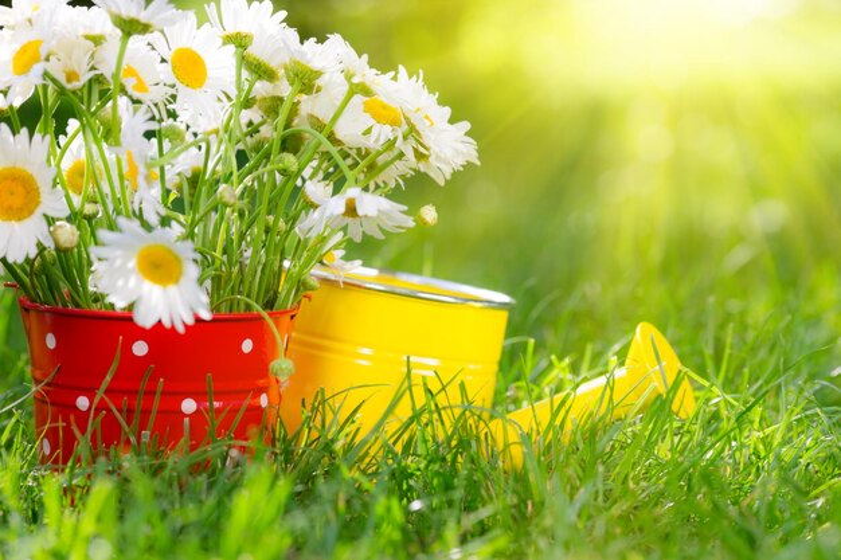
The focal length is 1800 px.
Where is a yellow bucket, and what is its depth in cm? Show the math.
Location: (394, 344)
Edges: (292, 360), (504, 328)
Apparent size = sqrt((504 - 292)^2 + (360 - 328)^2) = 214 px
Actual size: about 10.7 cm
Distance from the camera = focal length * actual size / apparent size = 1800 * 10.7 / 214 = 90.0 cm
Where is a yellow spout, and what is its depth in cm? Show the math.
Location: (603, 395)
Edges: (496, 441), (679, 363)
Apparent size = sqrt((679 - 496)^2 + (441 - 363)^2) = 199 px
Actual size: about 10.0 cm
Distance from the camera = focal length * actual size / apparent size = 1800 * 10.0 / 199 = 90.5 cm
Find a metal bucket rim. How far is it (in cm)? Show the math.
Location: (128, 316)
Edges: (20, 305), (294, 313)
Apparent size = sqrt((294 - 20)^2 + (313 - 305)^2) = 274 px
Actual size: about 12.5 cm
Distance from the camera = focal length * actual size / apparent size = 1800 * 12.5 / 274 = 82.1 cm
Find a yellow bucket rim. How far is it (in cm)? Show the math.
Location: (421, 290)
Edges: (313, 271), (515, 301)
Apparent size = sqrt((515 - 313)^2 + (301 - 271)^2) = 204 px
Actual size: about 10.8 cm
Distance from the camera = focal length * actual size / apparent size = 1800 * 10.8 / 204 = 95.3 cm
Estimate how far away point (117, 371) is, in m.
0.798
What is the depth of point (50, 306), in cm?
80.1
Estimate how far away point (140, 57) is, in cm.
80.4
